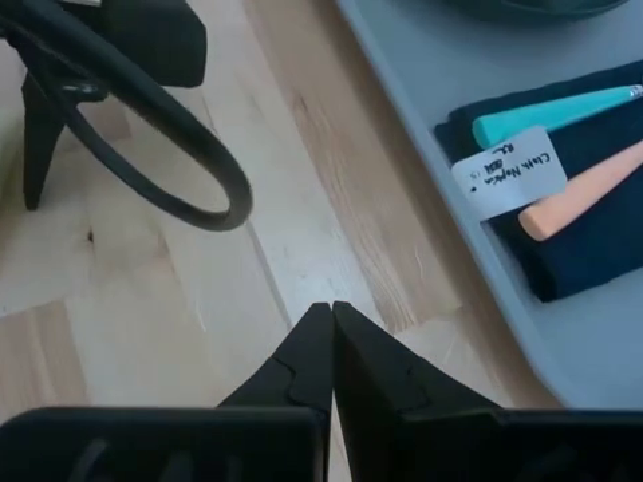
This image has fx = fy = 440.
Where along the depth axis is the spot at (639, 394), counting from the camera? 22.8 centimeters.
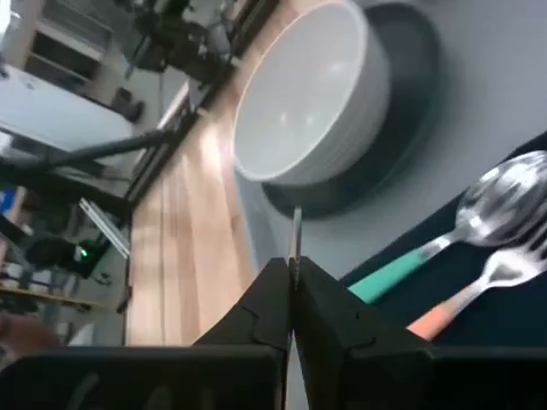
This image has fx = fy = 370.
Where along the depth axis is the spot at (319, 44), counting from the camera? 32.8 centimeters.
